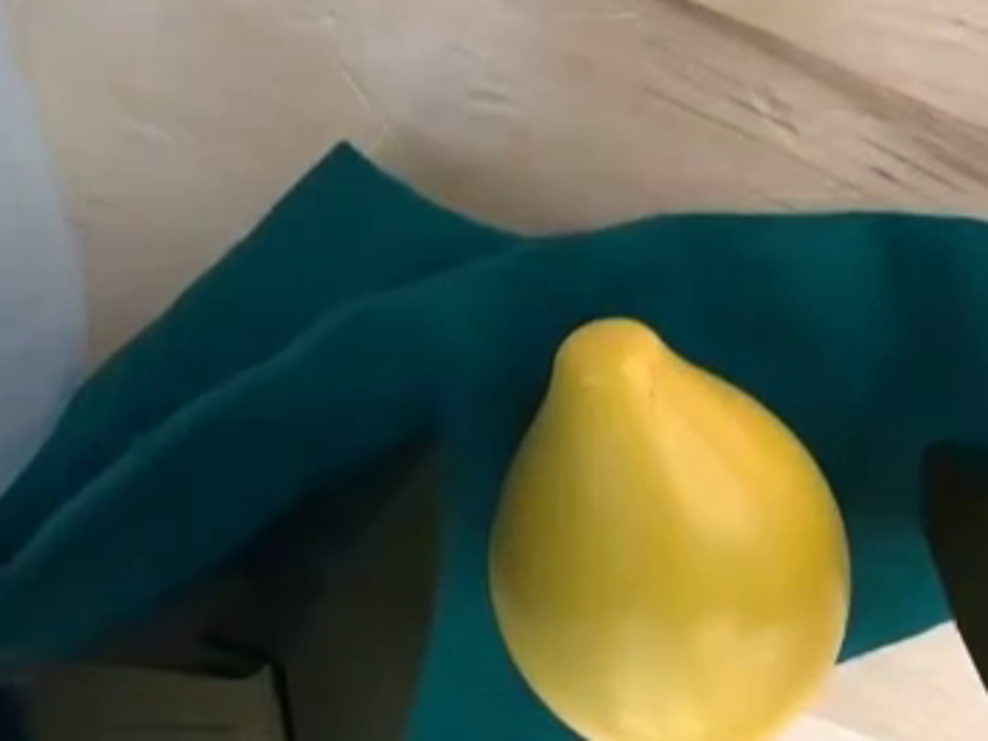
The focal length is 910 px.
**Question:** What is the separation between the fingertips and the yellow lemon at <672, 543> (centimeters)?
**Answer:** 1 cm

